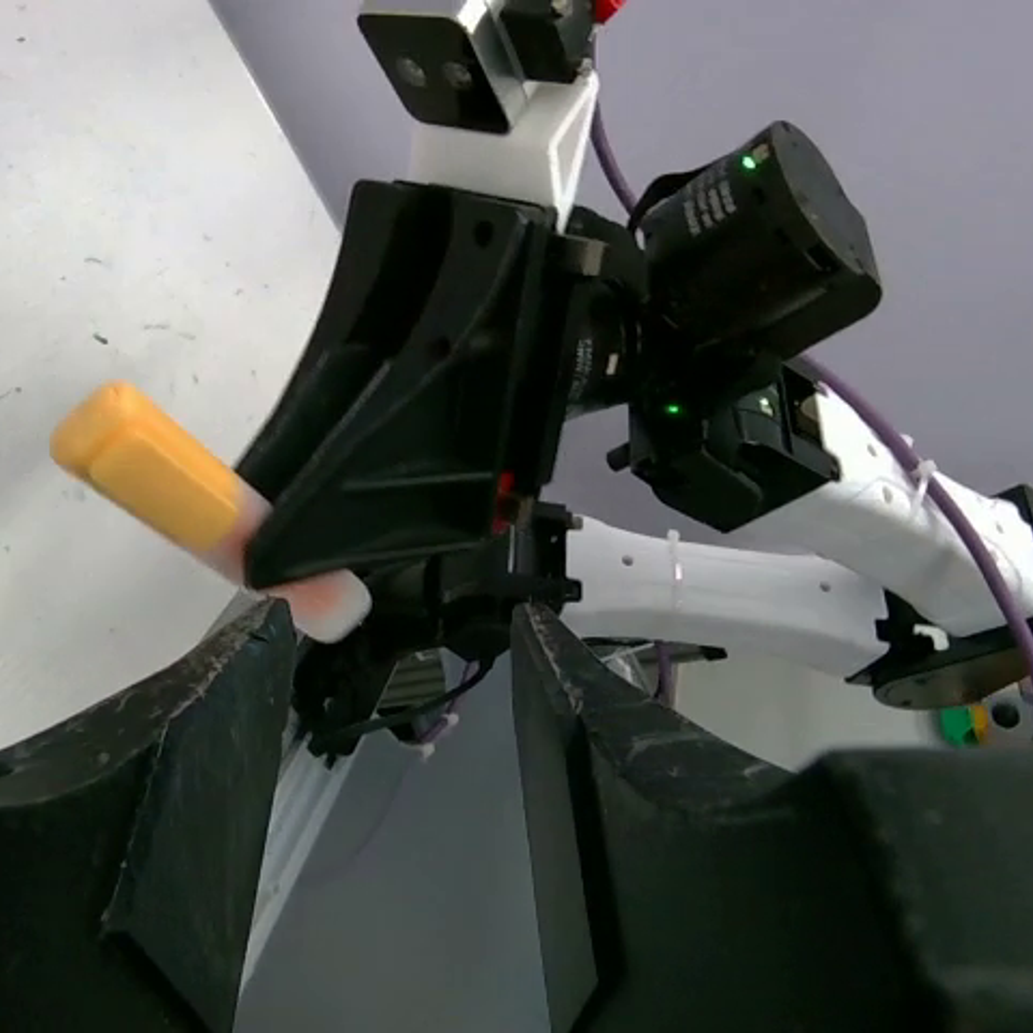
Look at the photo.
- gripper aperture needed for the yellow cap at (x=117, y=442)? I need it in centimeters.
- Approximately 2.1 cm
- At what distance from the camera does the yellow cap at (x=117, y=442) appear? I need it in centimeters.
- Approximately 17.7 cm
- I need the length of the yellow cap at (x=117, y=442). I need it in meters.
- Approximately 0.046 m
